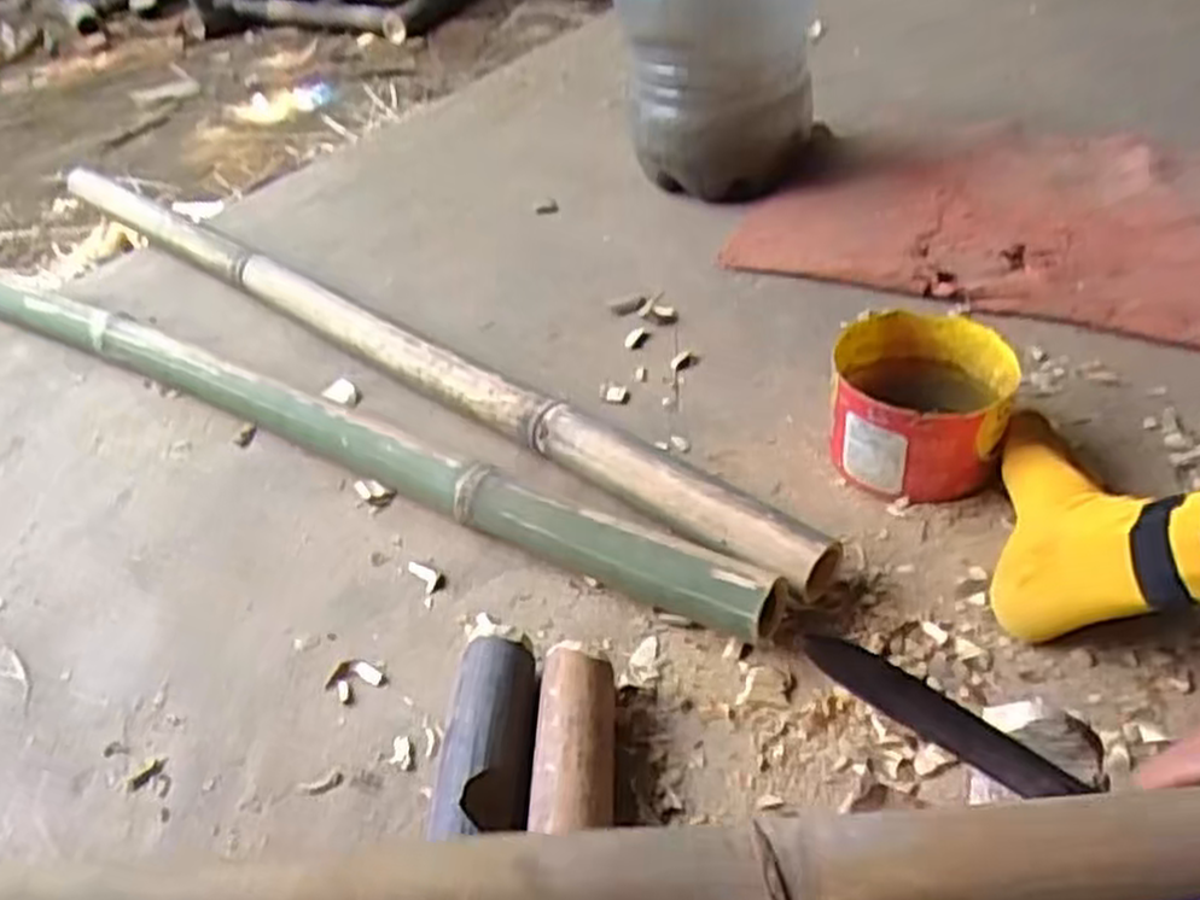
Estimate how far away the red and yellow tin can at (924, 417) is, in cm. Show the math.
Edges: (922, 312), (922, 503)
Real span: about 16.4 cm
Apparent span = 503 - 312 = 191 px
Focal length: about 950 px
Depth = focal length * real span / apparent span = 950 * 16.4 / 191 = 81.6 cm
